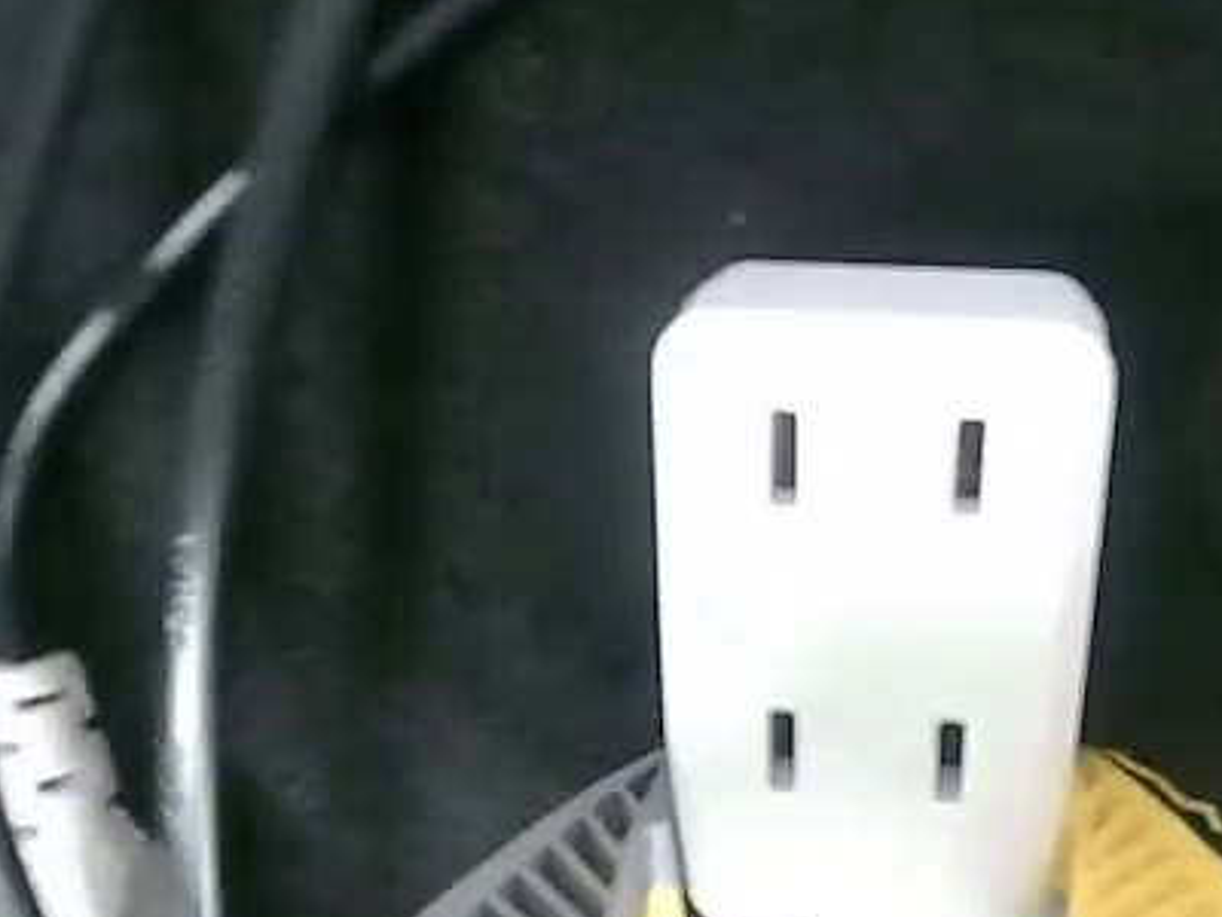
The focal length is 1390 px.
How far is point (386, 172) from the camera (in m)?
0.101
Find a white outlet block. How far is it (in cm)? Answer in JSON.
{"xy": [881, 441], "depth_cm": 8.8}
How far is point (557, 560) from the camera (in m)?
0.111
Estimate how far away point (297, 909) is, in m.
0.126
